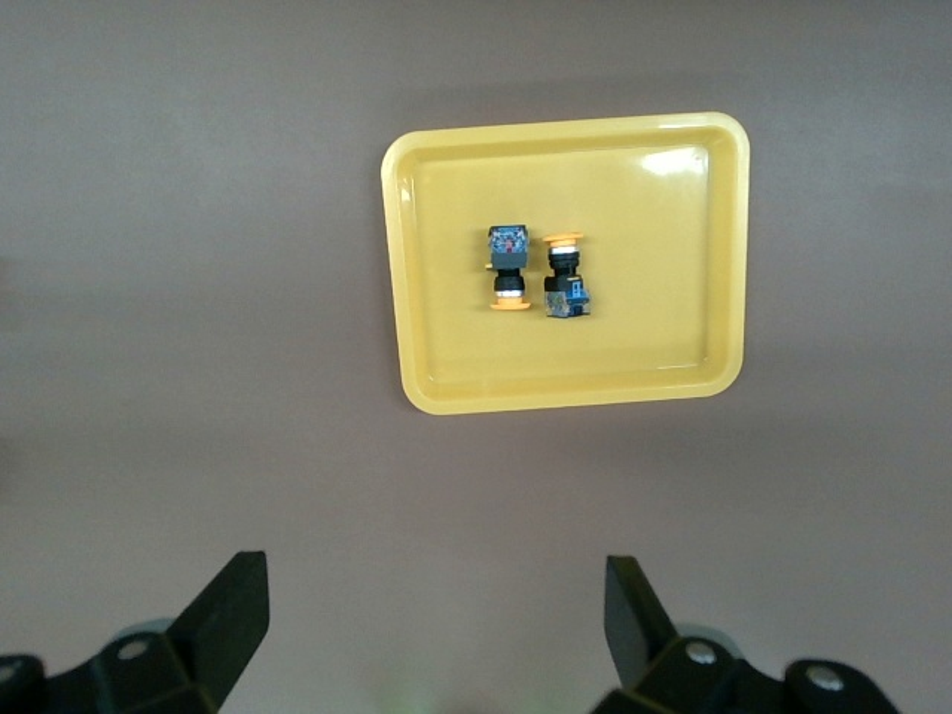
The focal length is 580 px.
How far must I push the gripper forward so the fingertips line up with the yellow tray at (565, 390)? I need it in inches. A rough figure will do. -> Around 16 inches
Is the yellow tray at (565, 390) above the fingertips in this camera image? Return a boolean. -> True
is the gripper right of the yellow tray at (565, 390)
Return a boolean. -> False
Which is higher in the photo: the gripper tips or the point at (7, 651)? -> The gripper tips
